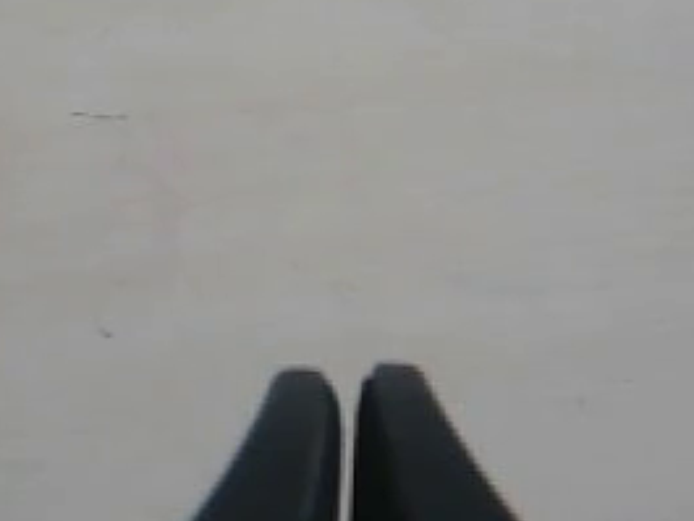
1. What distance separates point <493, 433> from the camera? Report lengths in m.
About 0.342 m from the camera.
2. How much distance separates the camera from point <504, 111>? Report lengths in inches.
Roughly 17.5 in from the viewpoint.
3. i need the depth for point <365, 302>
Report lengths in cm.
Approximately 38.4 cm.
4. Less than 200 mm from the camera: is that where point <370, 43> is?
No.
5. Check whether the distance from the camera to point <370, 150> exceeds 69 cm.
No.
